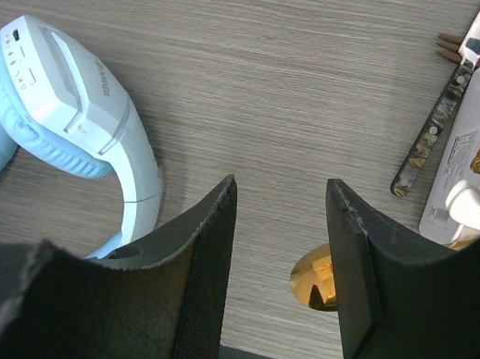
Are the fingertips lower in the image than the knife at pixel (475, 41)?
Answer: yes
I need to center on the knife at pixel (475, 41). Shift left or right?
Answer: right
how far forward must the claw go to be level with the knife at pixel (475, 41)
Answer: approximately 0.164 metres
